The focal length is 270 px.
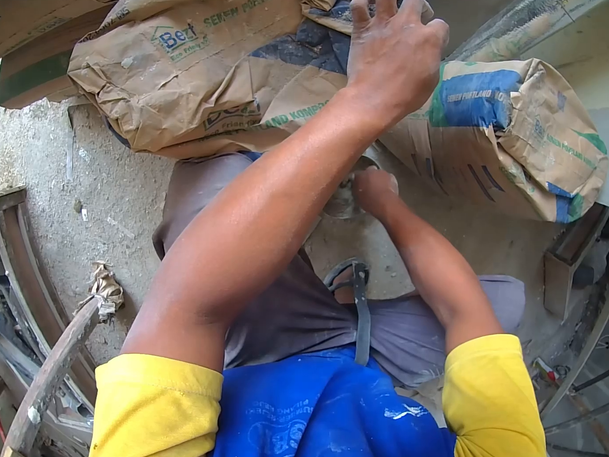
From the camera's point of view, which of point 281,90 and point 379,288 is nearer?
point 281,90

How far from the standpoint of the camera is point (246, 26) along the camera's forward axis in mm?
213

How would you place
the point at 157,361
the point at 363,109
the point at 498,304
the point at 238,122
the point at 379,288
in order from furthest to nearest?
the point at 379,288 > the point at 498,304 > the point at 238,122 > the point at 363,109 > the point at 157,361

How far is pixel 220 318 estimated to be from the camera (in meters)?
0.191

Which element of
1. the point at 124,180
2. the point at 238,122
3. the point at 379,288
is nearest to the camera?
the point at 238,122

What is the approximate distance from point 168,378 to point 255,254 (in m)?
0.106

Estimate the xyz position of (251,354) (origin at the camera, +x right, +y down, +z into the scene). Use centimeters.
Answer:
(-7.4, 17.4, 34.3)

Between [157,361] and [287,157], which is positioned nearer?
[157,361]

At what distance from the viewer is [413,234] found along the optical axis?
1.197 feet

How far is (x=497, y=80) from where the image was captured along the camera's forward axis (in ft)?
0.820

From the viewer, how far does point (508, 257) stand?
87.9 cm

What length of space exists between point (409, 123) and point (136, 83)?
0.508 meters

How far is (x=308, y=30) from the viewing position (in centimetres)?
22.0

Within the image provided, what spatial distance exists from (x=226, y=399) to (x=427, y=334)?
1.135 feet

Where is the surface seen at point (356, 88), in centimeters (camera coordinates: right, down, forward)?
(4.2, -11.4, 19.8)

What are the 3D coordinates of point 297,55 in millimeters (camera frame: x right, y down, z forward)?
(-8, -179, 239)

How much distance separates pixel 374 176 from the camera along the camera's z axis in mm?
485

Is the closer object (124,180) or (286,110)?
(286,110)

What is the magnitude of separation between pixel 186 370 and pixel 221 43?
0.276m

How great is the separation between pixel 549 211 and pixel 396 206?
10.97 inches

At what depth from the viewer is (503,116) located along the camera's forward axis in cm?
25.3

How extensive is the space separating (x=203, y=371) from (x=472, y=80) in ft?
1.569

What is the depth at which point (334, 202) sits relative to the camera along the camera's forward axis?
26.20 inches
